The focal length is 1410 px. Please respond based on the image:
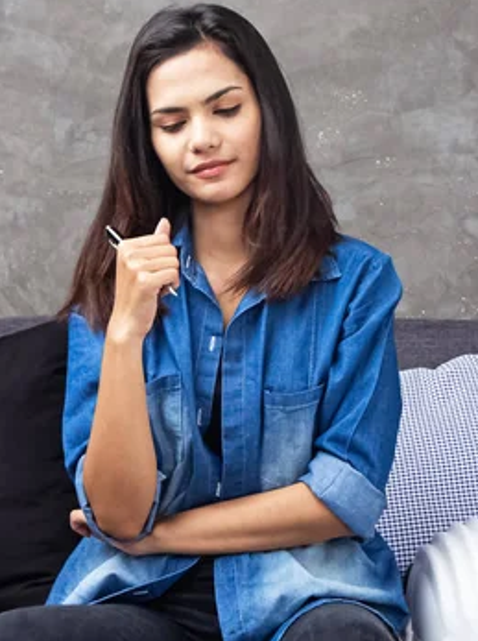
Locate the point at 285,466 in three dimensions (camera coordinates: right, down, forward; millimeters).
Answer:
(60, 191, 1845)

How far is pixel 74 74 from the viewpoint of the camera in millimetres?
2860

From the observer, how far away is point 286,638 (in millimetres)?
1685

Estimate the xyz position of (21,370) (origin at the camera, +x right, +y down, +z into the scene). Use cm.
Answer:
(-39, 9, 251)

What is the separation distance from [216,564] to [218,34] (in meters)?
0.70

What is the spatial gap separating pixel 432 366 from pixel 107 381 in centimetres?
103

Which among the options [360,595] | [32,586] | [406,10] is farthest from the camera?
[406,10]

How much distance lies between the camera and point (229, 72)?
1879mm

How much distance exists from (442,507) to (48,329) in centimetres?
78

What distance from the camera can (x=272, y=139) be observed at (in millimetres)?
1892

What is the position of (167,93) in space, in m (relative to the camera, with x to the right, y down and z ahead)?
(-0.09, -0.30, 1.87)

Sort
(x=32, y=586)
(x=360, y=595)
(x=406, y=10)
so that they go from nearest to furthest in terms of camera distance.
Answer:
(x=360, y=595), (x=32, y=586), (x=406, y=10)

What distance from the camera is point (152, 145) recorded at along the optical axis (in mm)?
1946

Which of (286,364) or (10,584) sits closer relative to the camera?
(286,364)

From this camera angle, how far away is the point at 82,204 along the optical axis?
288cm

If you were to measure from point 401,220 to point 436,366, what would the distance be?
36cm

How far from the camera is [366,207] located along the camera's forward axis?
2851 mm

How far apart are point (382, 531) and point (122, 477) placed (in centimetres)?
76

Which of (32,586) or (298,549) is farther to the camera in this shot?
(32,586)

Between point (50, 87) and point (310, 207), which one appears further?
point (50, 87)

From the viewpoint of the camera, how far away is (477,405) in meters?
2.47

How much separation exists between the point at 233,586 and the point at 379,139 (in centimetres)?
130

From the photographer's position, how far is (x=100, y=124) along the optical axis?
2869 millimetres
